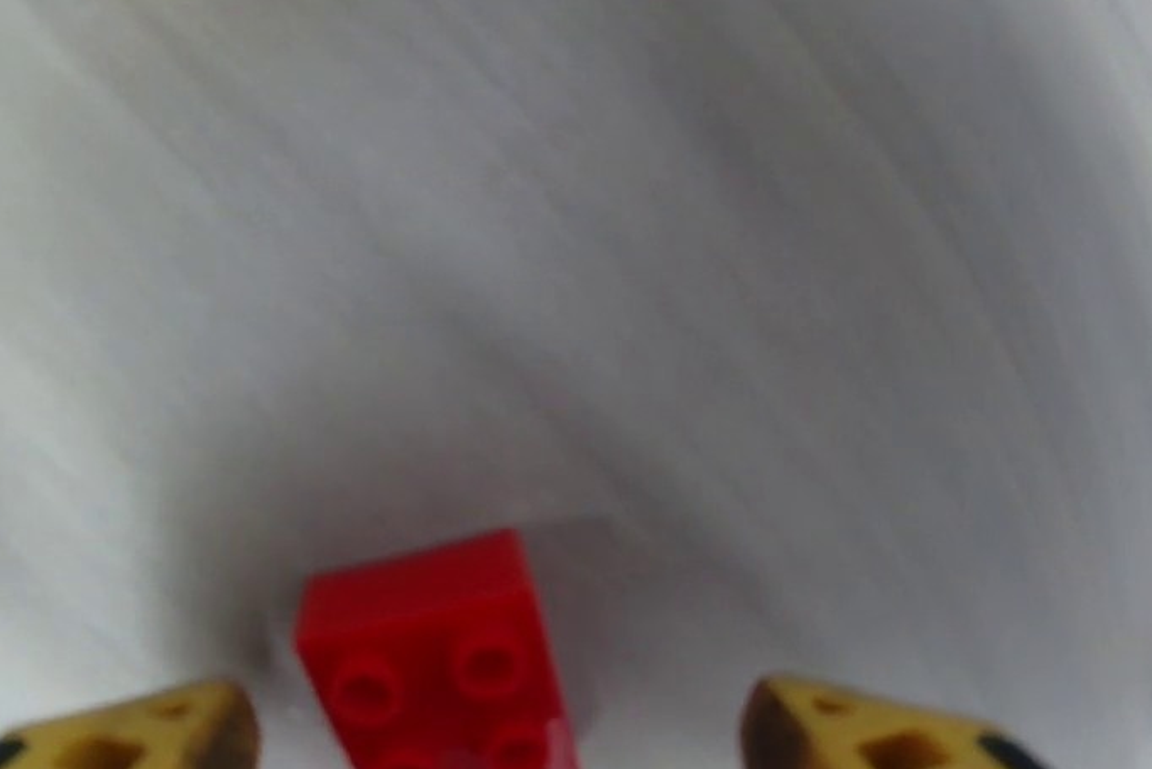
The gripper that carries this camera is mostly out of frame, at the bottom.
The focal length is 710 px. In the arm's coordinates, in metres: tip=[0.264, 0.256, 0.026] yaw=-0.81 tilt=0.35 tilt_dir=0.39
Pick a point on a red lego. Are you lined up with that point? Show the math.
Red lego: at (426, 658)
Spot straight below the gripper: (522, 722)
Gap right in the image ≈ -0.012 m
Gap up in the image ≈ 0.013 m
Image right, in the arm's axes = (cos(yaw), sin(yaw)) = (cos(-0.81), sin(-0.81)) = (0.689, -0.724)
Image up, in the arm's axes = (-sin(yaw), cos(yaw)) = (0.724, 0.689)
Move = gap right · image right + gap up · image up = -0.012 · (0.689, -0.724) + 0.013 · (0.724, 0.689) = (0.001, 0.018) m
Goal = tip + move = (0.264, 0.256) + (0.001, 0.018) = (0.265, 0.274) m
Length of the move = √(0.001² + 0.018²) = 0.018 m
Lined up (within 0.02 m)? 0.018 < 0.02, so yes
